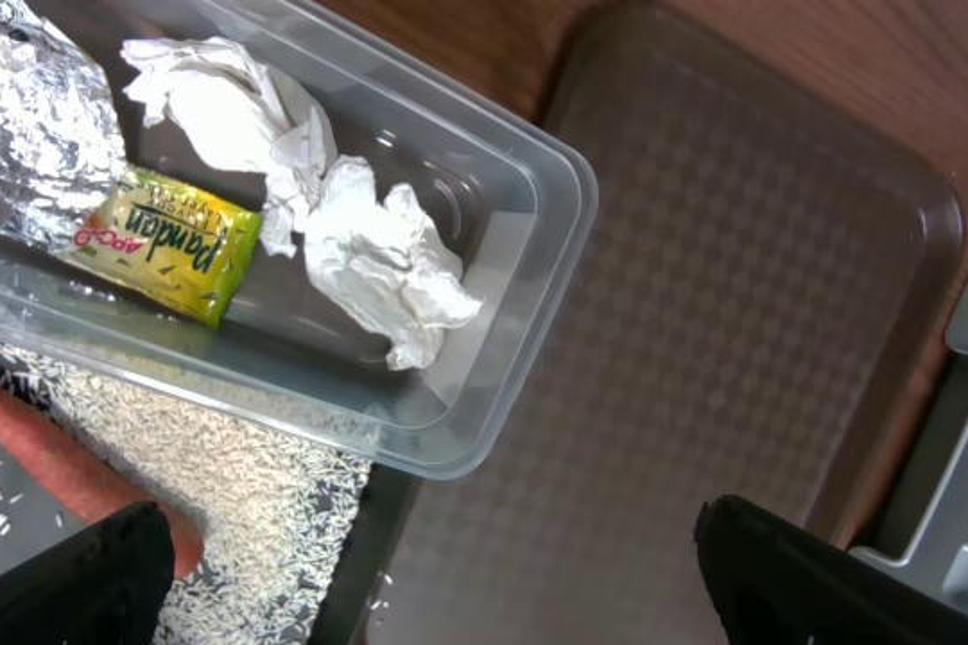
The foil wrapper at (34,163) closer than 0.1m to the fingertips? True or false? Answer: False.
